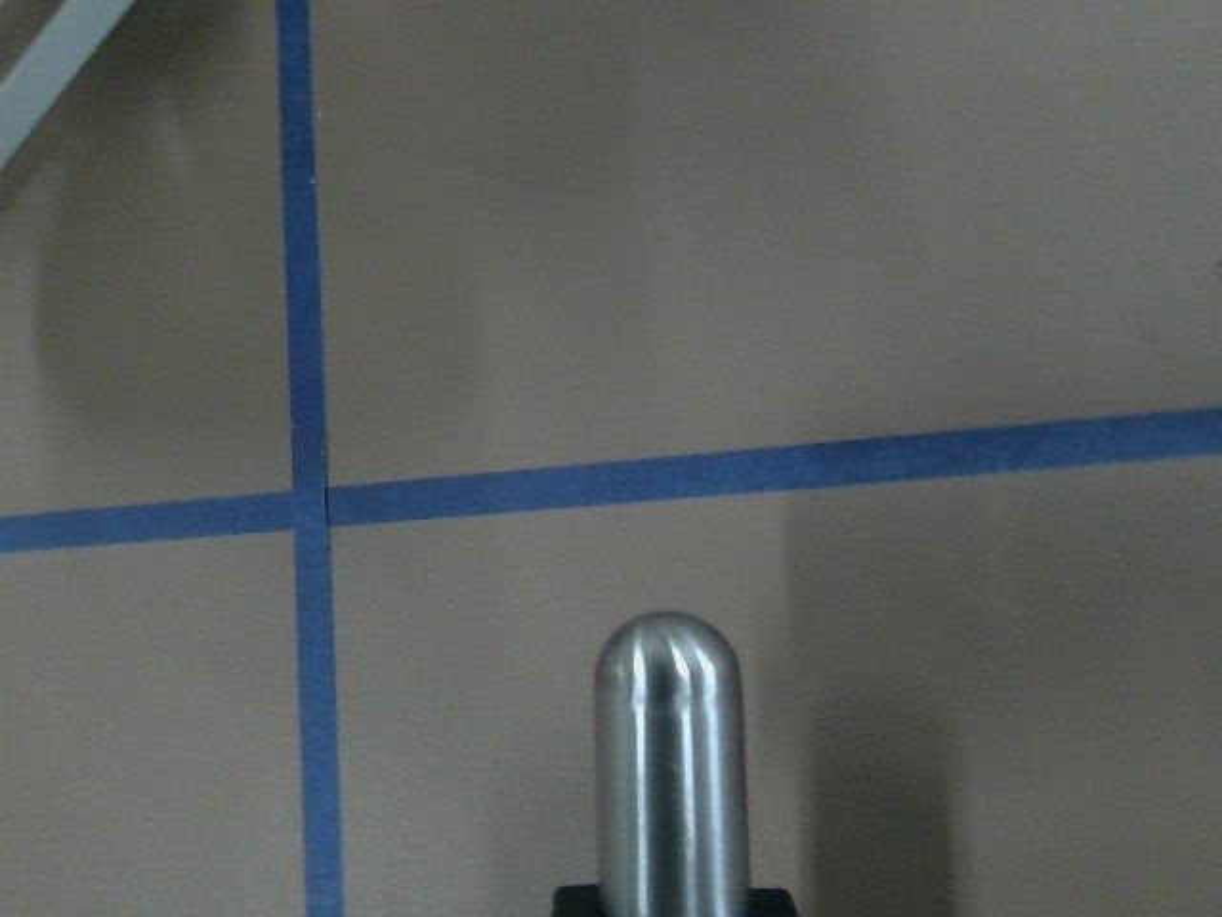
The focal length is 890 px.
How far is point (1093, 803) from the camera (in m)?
0.18
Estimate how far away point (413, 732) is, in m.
0.21
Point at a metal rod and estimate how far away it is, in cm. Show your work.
Location: (673, 784)
Edge pixels: (599, 766), (744, 763)
Size in pixels = √((744 - 599)² + (766 - 763)²) = 145 px
Actual size ≈ 2.3 cm
Distance from the camera = focal length · actual size / size in pixels = 890 · 2.3 / 145 = 14.1 cm
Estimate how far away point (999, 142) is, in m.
0.19
